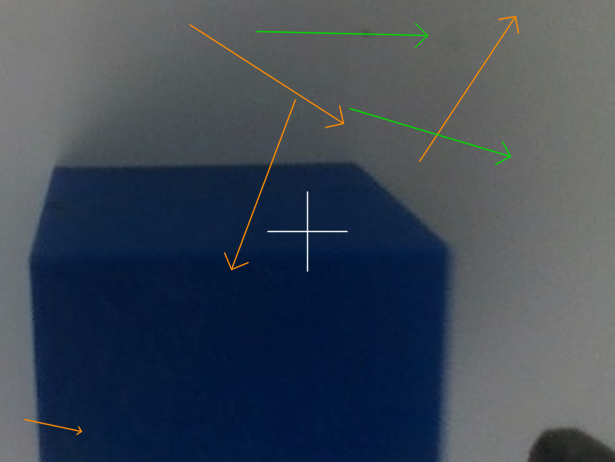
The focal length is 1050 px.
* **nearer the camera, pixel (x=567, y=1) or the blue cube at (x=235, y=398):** blue cube at (x=235, y=398)
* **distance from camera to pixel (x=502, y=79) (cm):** 16.7
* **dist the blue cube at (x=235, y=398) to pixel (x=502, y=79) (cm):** 7.6
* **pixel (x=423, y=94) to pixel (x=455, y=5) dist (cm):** 1.4
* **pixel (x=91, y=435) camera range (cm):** 11.3
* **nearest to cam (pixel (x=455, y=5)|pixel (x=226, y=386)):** pixel (x=226, y=386)
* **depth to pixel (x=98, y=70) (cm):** 15.6
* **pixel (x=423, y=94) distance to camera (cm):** 16.5
